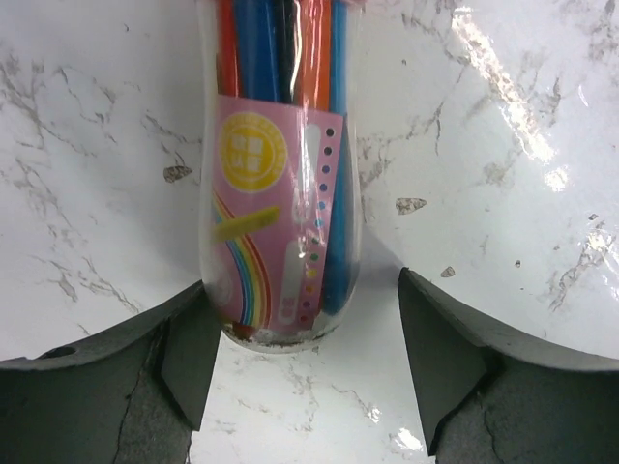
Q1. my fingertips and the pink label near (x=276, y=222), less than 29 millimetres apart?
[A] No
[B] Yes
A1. A

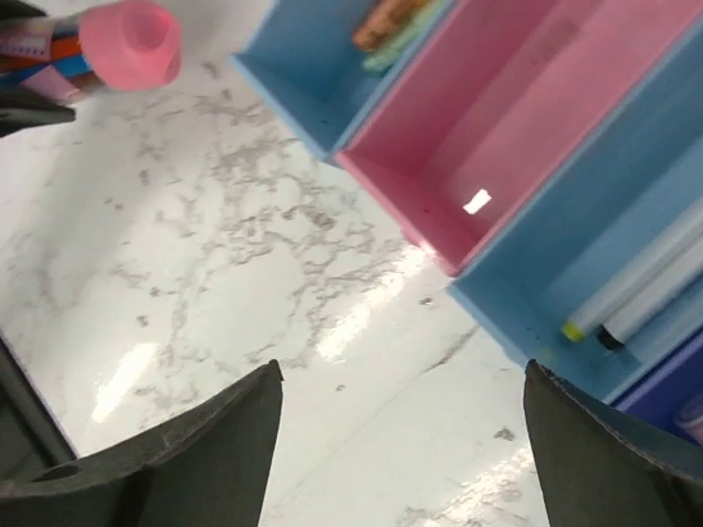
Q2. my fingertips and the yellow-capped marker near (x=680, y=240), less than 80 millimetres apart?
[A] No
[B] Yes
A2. A

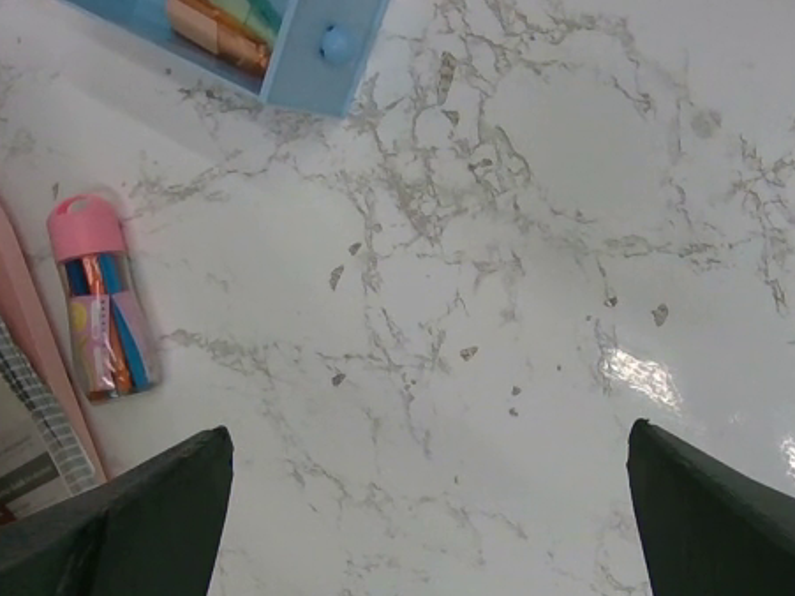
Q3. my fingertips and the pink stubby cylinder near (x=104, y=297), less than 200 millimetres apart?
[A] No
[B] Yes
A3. A

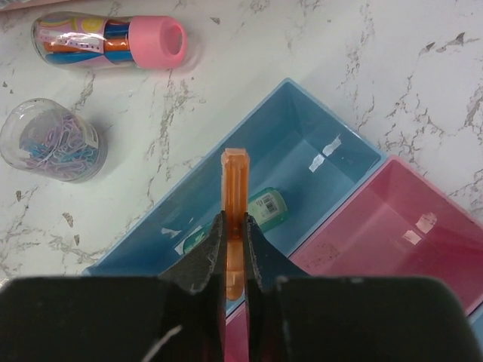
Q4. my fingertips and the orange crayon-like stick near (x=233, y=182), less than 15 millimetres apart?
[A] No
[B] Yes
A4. A

